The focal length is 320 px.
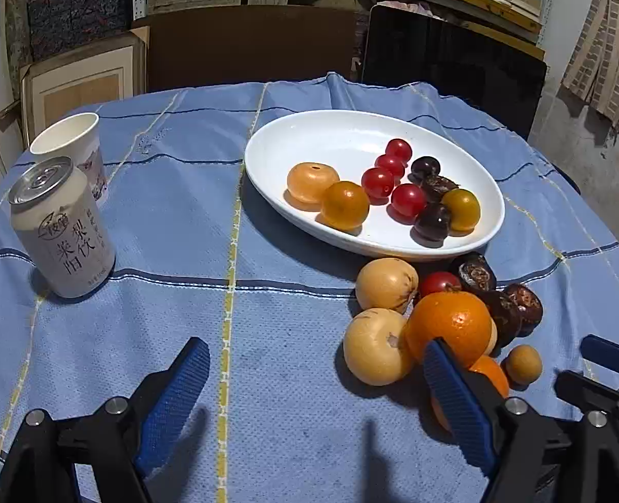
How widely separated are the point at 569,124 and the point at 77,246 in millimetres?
1867

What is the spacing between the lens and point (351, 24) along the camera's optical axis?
40.15 inches

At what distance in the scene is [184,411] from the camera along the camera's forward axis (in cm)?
8.5

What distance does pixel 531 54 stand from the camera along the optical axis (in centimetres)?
103.9

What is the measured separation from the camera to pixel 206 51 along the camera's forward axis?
3.293 ft

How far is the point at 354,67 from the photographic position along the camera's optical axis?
1.158 m

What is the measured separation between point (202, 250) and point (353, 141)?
0.232 m

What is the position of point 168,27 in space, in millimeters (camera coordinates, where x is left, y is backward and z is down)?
(551, -904, -870)

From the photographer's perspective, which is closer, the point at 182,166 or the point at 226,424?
the point at 226,424

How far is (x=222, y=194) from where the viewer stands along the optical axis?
0.282 metres

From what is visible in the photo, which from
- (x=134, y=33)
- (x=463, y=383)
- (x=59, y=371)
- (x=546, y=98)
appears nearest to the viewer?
(x=463, y=383)

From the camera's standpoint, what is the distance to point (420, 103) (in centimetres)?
50.7

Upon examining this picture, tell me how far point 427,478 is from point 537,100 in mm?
1806

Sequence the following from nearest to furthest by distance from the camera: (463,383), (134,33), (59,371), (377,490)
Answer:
(463,383) → (377,490) → (59,371) → (134,33)

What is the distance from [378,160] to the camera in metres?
0.300

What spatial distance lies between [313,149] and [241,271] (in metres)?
0.185

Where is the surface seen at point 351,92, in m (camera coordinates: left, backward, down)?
(-0.075, -0.519, -0.290)

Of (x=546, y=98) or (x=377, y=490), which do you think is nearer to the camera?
(x=377, y=490)

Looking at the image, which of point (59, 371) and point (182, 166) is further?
point (182, 166)

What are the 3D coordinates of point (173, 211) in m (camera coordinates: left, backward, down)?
(0.121, -0.260, -0.036)

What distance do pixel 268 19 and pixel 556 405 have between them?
134.0 cm

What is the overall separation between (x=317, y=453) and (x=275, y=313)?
9.2 centimetres

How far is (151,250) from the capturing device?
0.227 m
